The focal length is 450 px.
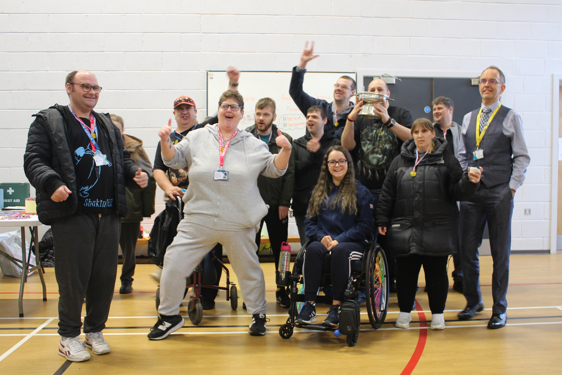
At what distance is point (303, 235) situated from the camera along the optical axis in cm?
336

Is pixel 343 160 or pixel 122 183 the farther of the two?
pixel 343 160

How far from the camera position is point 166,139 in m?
2.36

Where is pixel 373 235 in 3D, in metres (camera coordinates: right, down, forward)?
(0.61, 0.31, 2.96)

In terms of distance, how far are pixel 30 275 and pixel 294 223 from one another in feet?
9.39

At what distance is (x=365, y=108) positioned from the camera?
2.93 meters

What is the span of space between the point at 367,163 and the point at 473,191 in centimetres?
79

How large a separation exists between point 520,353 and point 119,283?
313cm

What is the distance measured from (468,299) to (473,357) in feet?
2.42

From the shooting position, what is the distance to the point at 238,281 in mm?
2597

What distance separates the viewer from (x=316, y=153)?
3239 mm

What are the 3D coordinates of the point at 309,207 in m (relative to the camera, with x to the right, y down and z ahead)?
(0.18, 0.13, 2.90)

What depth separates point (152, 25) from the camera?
5170mm

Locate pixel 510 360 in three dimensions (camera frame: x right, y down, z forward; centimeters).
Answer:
(117, 88, 229)

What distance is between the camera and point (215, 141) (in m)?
2.61

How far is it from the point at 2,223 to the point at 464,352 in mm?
3117

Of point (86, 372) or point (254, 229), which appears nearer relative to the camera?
point (86, 372)

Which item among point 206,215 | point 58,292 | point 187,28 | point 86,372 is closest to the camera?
point 86,372

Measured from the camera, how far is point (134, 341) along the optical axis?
2558 millimetres

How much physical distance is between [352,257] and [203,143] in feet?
3.61

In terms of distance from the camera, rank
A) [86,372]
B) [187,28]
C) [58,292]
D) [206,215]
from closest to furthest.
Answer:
[86,372] < [206,215] < [58,292] < [187,28]

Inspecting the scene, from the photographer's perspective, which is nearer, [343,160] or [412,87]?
[343,160]

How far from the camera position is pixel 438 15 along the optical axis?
5.42m
